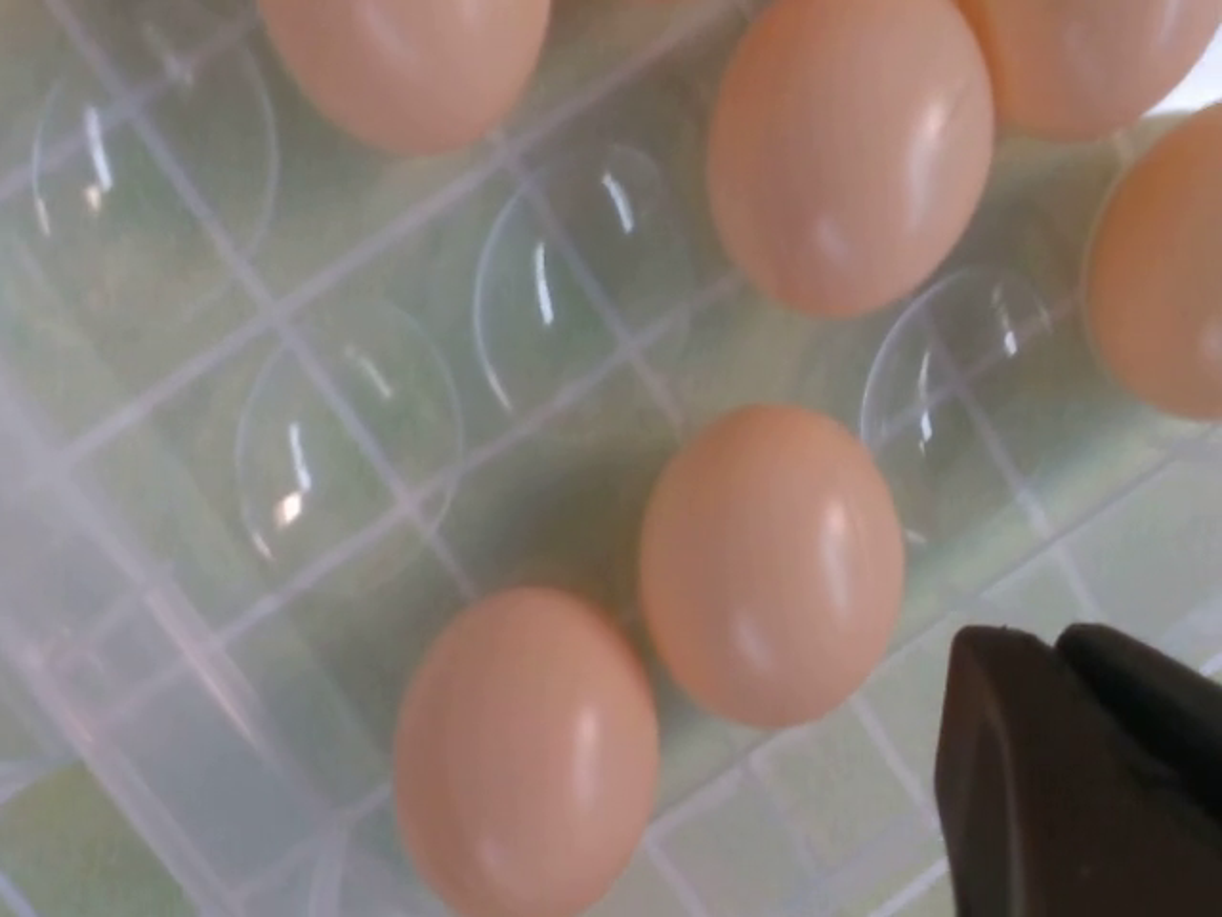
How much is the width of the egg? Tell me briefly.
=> I'd say 1.6in.
